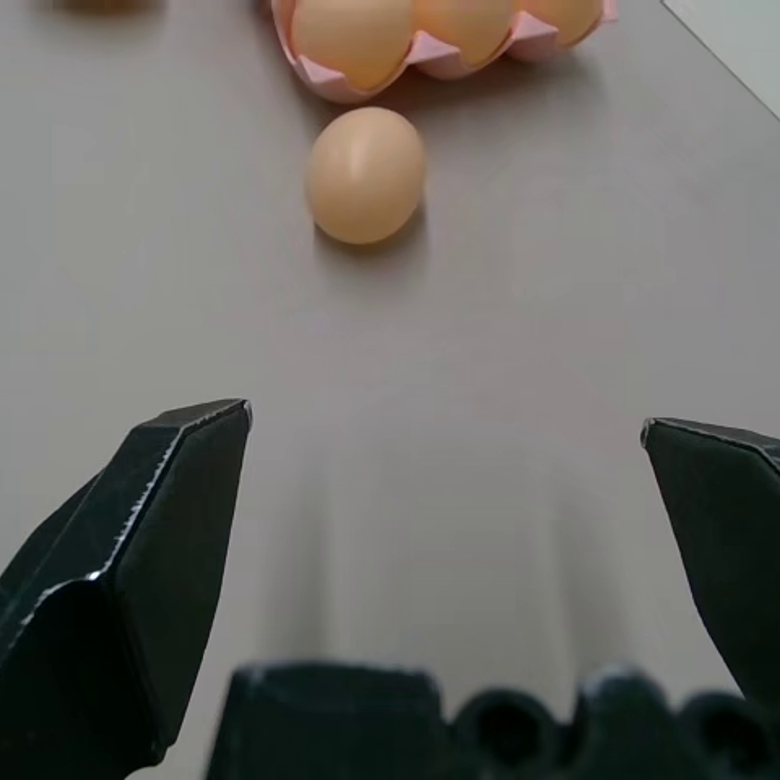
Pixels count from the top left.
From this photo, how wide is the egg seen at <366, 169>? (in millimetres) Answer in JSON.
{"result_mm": 38}
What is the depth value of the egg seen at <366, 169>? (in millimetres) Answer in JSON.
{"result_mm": 200}
